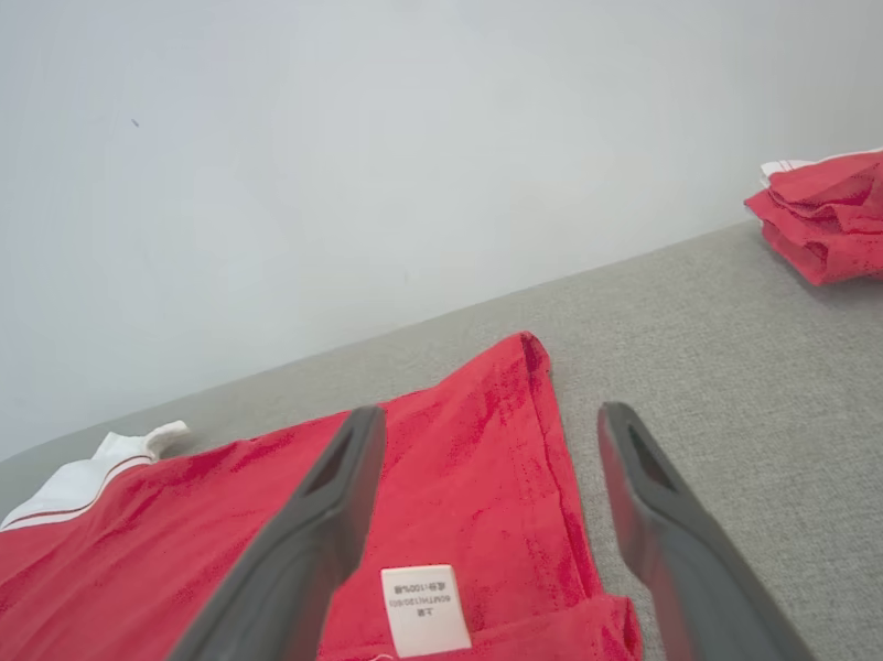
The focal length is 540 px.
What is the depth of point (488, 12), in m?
0.484
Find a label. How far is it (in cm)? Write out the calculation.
Location: (427, 611)
Edges: (387, 615), (461, 603)
Apparent size = sqrt((461 - 387)**2 + (615 - 603)**2) = 75 px
Physical size ~ 2.5 cm
Distance = focal length * physical size / apparent size = 540 * 2.5 / 75 = 18.0 cm
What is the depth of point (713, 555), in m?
0.072
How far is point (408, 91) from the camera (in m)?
0.518
